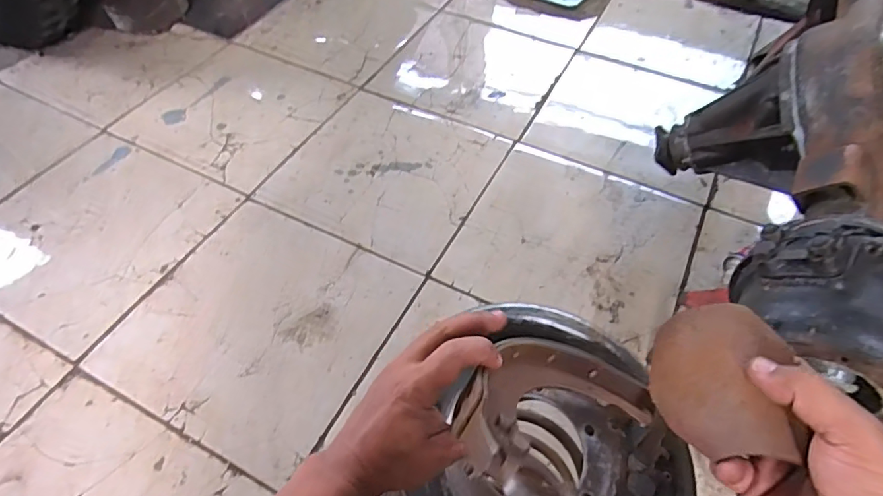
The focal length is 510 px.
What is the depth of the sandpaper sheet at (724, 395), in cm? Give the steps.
Edge pixels: (727, 302), (727, 458)
True size ≈ 9.3 cm
Apparent size = 458 − 302 = 156 px
Depth = focal length × true size / apparent size = 510 × 9.3 / 156 = 30.4 cm
